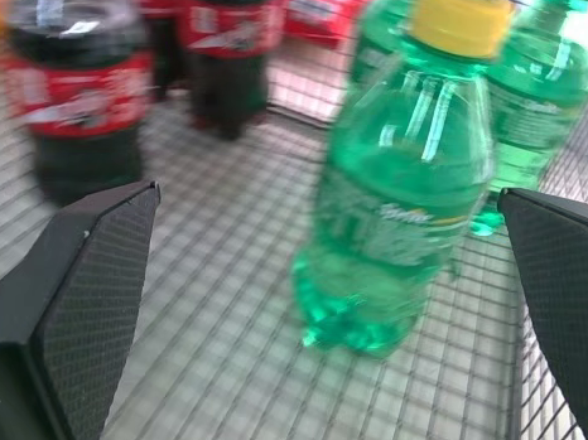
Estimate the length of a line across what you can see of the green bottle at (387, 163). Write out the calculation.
Actual span ≈ 5.7 cm
Edge pixels: (328, 147), (486, 191)
Span in the image = √((486 − 328)² + (191 − 147)²) = 164 px
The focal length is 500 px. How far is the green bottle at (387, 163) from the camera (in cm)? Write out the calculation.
Distance = focal length × actual span ÷ span in the image = 500 × 5.7 ÷ 164 = 17.4 cm
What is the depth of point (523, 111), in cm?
26.5
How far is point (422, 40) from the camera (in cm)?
15.7
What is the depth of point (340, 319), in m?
0.218
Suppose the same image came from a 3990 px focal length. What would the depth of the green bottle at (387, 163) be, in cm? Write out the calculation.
Distance = focal length × actual span ÷ span in the image = 3990 × 5.7 ÷ 164 = 138.7 cm
